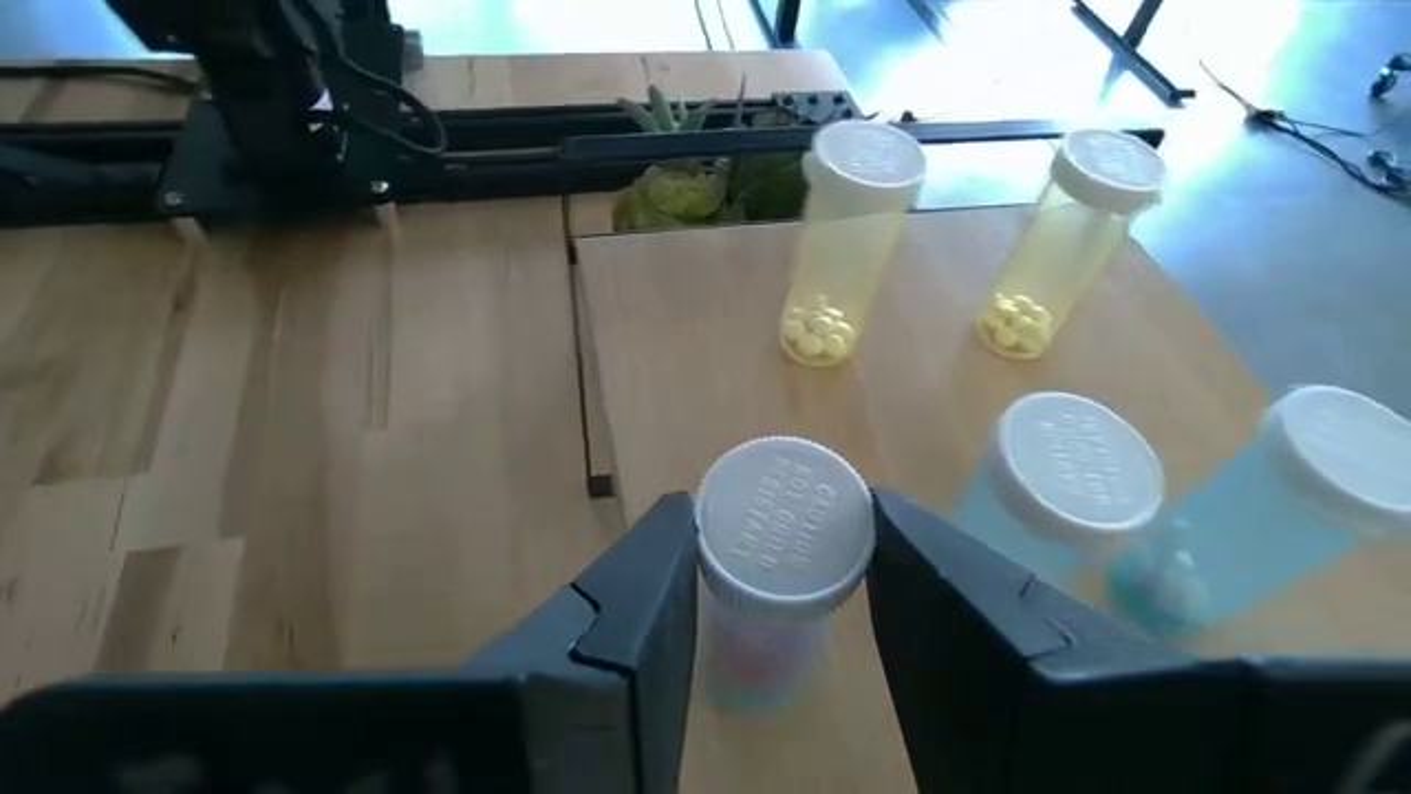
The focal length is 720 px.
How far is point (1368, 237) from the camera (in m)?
2.04
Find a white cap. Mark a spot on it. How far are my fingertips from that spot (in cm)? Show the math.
Where the fingertips would meet: pixel (789, 519), depth ≈ 10.9 cm
White cap: pixel (781, 497), depth ≈ 10.1 cm
Forward = object depth − fingertip depth = 10.1 − 10.9 = -0.8 cm
Right of the fingertips ≈ -0.2 cm
Down from the fingertips ≈ -0.4 cm
Total distance = √(forward² + right² + down²) = √((-0.8)² + (-0.2)² + (-0.4)²) = 0.9 cm
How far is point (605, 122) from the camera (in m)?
0.49
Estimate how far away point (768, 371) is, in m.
0.20
